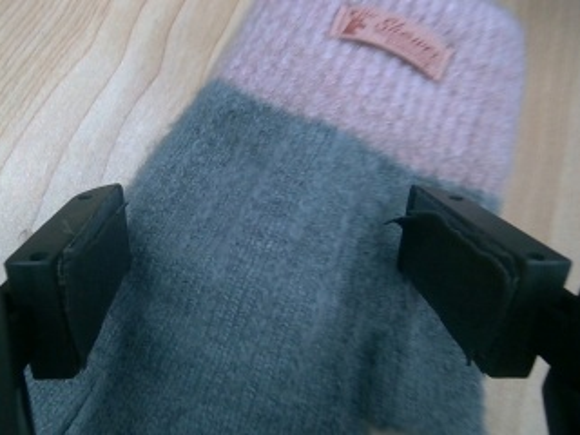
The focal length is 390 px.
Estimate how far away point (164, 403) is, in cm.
8.6
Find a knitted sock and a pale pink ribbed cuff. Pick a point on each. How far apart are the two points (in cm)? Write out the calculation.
Knitted sock: at (272, 336), depth: about 9.5 cm
Pale pink ribbed cuff: at (441, 124), depth: about 10.1 cm
Difference in the image plane: about 6.8 cm
Depth difference = 10.1 - 9.5 = 0.6 cm
Straight-line distance = sqrt(difference in the image plane^2 + depth difference^2) = sqrt(6.8^2 + 0.6^2) = 6.8 cm
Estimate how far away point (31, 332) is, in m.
0.07
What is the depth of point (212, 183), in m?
0.10
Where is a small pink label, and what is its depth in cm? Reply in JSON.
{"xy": [367, 24], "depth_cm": 10.1}
